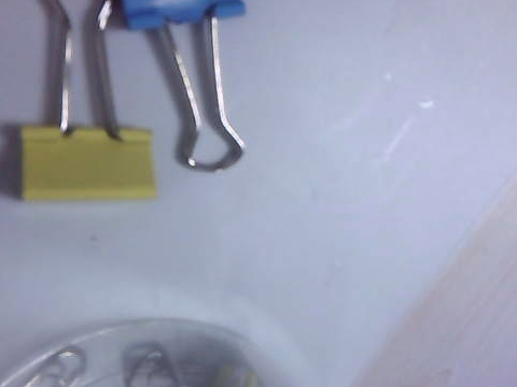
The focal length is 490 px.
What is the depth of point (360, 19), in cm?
12.2
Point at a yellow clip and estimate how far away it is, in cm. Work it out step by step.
Position in the image: (83, 165)
Endpoints: (88, 128), (88, 199)
Apparent size = 199 - 128 = 71 px
True size ≈ 1.5 cm
Depth = focal length * true size / apparent size = 490 * 1.5 / 71 = 10.4 cm
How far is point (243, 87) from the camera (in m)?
0.116
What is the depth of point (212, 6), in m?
0.104
